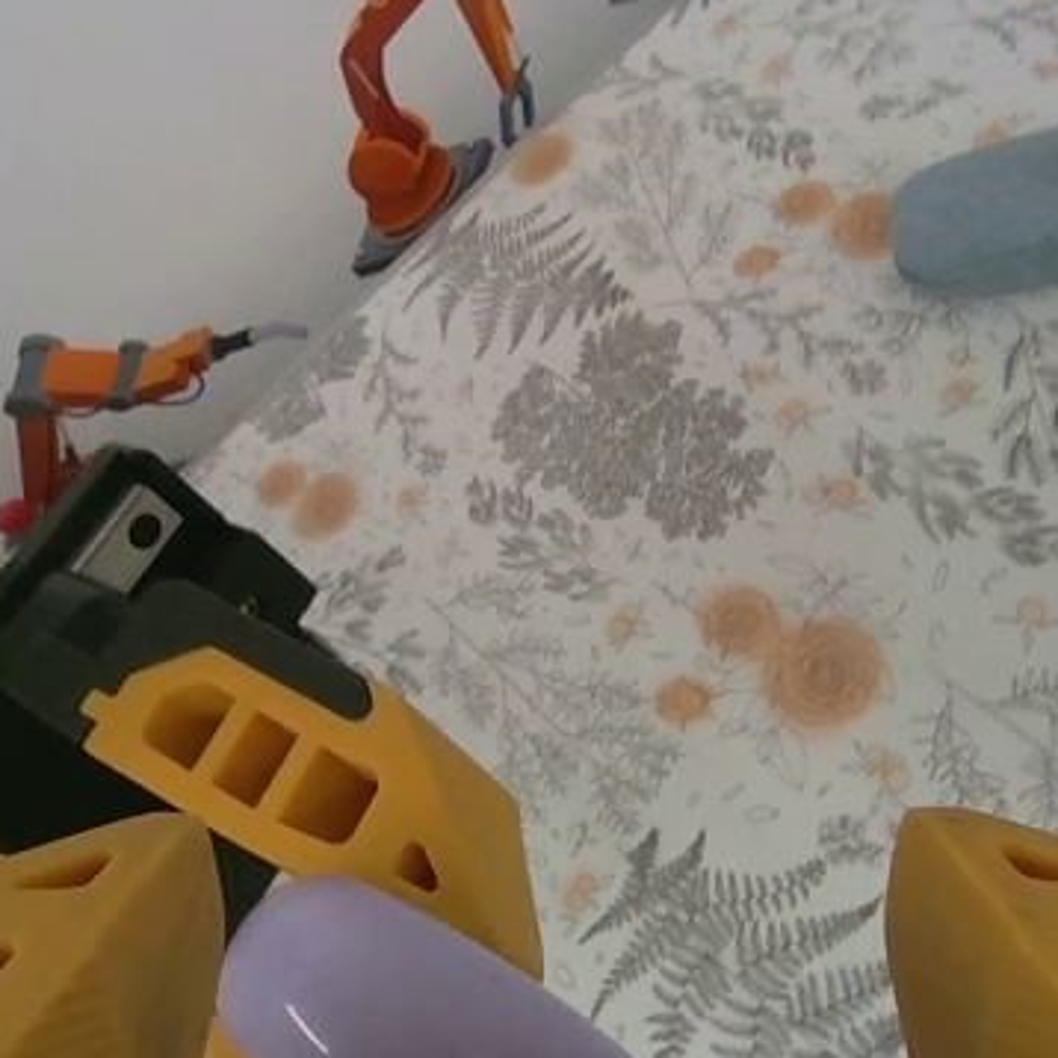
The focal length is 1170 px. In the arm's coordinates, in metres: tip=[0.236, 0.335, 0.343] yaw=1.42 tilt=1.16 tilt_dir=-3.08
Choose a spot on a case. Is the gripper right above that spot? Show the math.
Case: pixel (441, 1056)
Spot straight below the gripper: below the image
Offset right in the image ≈ -0.021 m
Offset up in the image ≈ -0.008 m, ignoring height (the point only appears above the landing spot because of the viewpoint)
Image right, in the arm's axes = (cos(yaw), sin(yaw)) = (cos(1.42), sin(1.42)) = (0.150, 0.989)
Image up, in the arm's axes = (-sin(yaw), cos(yaw)) = (-0.989, 0.150)
Move = offset right × image right + offset up × image up = -0.021 × (0.150, 0.989) + (-0.008) × (-0.989, 0.150) = (0.005, -0.022) m
Goal = tip + move = (0.236, 0.335) + (0.005, -0.022) = (0.241, 0.313) m
Distance to move = √(0.005² + (-0.022)²) = 0.023 m
Lined up (within 0.02 m)? 0.023 ≥ 0.02, so no
